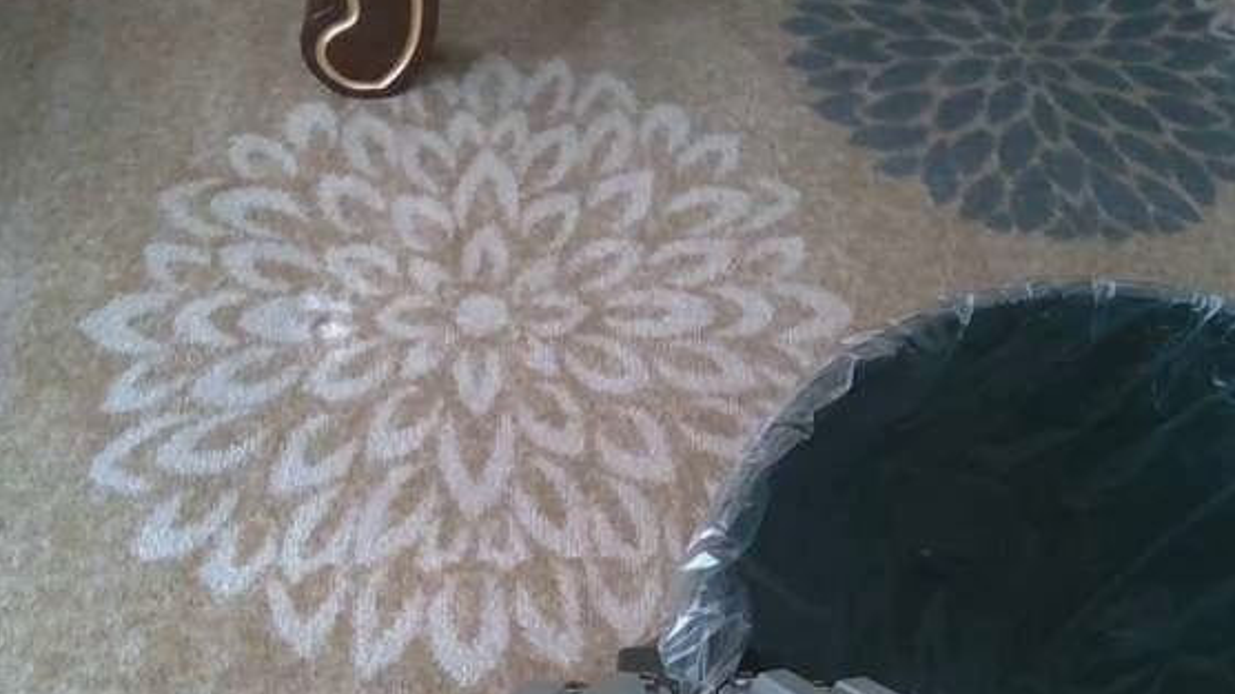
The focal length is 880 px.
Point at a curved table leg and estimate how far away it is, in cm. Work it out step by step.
Pixel: (373, 5)
Endpoints: (309, 7), (437, 7)
Apparent size = 437 - 309 = 128 px
Physical size ≈ 8.7 cm
Depth = focal length × physical size / apparent size = 880 × 8.7 / 128 = 59.8 cm
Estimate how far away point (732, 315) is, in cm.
54.8
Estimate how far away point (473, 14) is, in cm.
65.0
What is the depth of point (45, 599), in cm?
44.2
